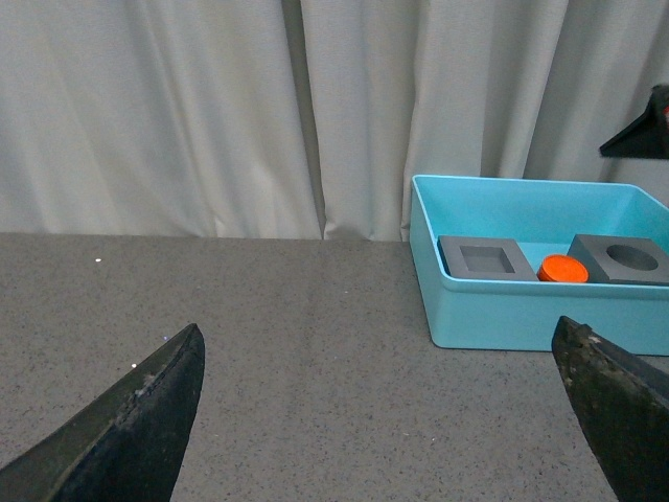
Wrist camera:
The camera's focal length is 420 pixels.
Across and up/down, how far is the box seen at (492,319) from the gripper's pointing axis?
15.1 cm right, 19.7 cm down
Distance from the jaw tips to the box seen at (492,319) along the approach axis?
25.3 cm
